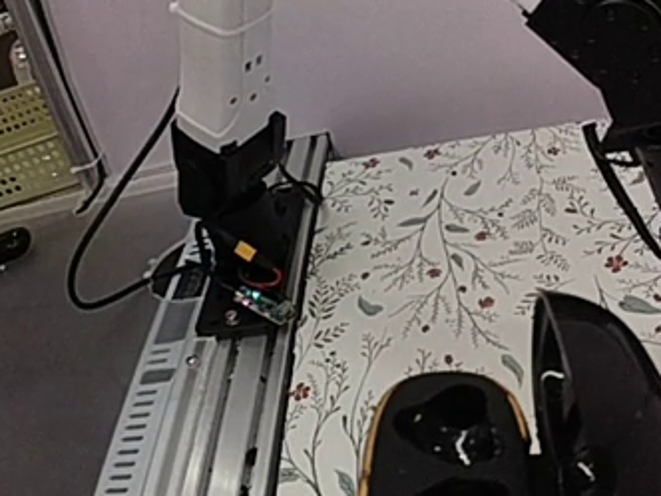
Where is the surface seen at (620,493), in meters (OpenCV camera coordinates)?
(0.035, 0.031, 0.076)

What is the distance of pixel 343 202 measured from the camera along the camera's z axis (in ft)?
2.119

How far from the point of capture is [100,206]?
76.8 centimetres

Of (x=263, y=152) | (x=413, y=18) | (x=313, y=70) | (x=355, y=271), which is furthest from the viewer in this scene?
(x=313, y=70)

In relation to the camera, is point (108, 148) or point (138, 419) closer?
point (138, 419)

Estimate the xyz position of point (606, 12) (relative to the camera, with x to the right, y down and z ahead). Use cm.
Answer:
(10.2, -8.9, 23.1)

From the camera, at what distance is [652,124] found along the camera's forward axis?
0.807 ft

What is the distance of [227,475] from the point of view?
420 mm

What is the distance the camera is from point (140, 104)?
0.760m

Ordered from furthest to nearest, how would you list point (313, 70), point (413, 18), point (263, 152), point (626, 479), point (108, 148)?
1. point (108, 148)
2. point (313, 70)
3. point (413, 18)
4. point (263, 152)
5. point (626, 479)

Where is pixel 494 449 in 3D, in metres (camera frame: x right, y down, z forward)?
(0.022, 0.028, 0.088)

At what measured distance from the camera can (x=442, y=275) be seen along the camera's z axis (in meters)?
0.525

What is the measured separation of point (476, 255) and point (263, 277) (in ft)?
0.569

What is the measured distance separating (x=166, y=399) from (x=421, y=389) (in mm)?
425

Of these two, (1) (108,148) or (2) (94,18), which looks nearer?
(2) (94,18)

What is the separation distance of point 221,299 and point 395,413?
469mm

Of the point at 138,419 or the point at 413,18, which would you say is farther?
the point at 413,18

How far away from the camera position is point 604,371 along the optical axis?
0.279 ft

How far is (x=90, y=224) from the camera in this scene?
74.4cm

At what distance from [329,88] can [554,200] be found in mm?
296

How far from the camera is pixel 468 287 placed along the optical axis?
0.507m

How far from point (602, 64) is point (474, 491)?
212 mm

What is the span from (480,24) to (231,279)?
14.63 inches
